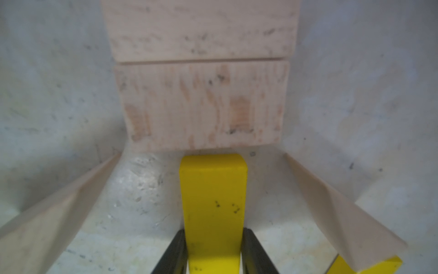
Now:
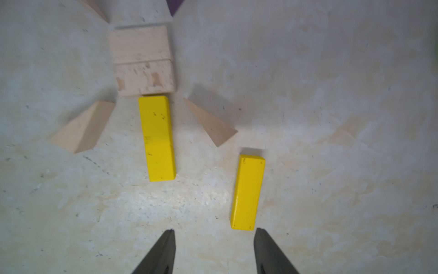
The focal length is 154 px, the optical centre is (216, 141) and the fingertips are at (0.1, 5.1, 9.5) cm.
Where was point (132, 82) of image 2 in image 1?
[174, 119]
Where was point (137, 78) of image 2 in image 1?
[187, 109]
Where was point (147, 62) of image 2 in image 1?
[222, 63]
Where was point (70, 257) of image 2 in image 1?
out of view
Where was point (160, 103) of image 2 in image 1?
[234, 182]
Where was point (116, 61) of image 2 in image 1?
[127, 54]
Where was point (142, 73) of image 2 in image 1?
[203, 96]
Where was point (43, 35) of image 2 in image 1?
out of view
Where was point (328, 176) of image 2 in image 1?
out of view
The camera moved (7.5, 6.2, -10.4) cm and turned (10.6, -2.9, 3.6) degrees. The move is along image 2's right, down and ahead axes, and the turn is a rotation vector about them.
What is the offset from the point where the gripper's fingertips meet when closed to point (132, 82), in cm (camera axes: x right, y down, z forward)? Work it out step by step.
Match in image 1: (174, 119)
Lens distortion: small
With the camera's turn undone = (174, 119) rotated by (-10.6, 2.9, -3.6) degrees = (182, 150)
Shift in y = 150 - 82 = 68 px
Pixels from centre = 150 - 141 = 9 px
Depth = (focal length * move down - pixels from centre * move ahead) / shift = (154 * 6.2 - 9 * (-10.4)) / 68 = (954.8 - (-93.6)) / 68 = 1048.4 / 68 = 15.4 cm
Right of the camera ~ -8.4 cm
Down from the camera ~ -5.5 cm
From the fingertips = (right, down, depth) - fingertips = (-8.4, -5.5, 15.4) - (0.1, 5.1, 9.5) = (-8.5, -10.6, 5.9) cm
Between the fingers? no
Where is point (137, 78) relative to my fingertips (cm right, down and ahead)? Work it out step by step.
Match in image 1: (187, 109)
Lens distortion: small
With the camera's turn undone = (187, 109) rotated by (-10.6, 2.9, -3.6) degrees = (194, 140)
Shift in y = 140 - 78 = 62 px
Pixels from centre = 140 - 141 = -1 px
Depth = (focal length * move down - pixels from centre * move ahead) / shift = (154 * 6.2 - (-1) * (-10.4)) / 62 = (954.8 - 10.4) / 62 = 944.4 / 62 = 15.2 cm
Right of the camera ~ -7.8 cm
Down from the camera ~ -5.8 cm
From the fingertips = (right, down, depth) - fingertips = (-7.8, -5.8, 15.2) - (0.1, 5.1, 9.5) = (-7.9, -10.9, 5.7) cm
Between the fingers? no
